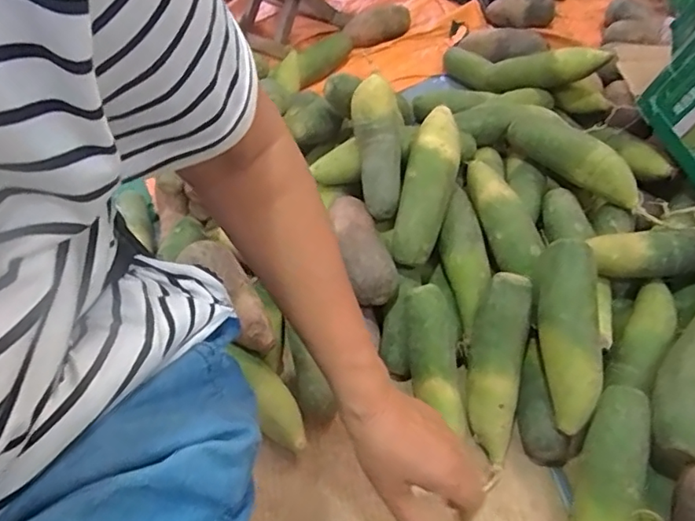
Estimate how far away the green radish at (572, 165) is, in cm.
72.7
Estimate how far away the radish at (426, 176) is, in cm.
66.9
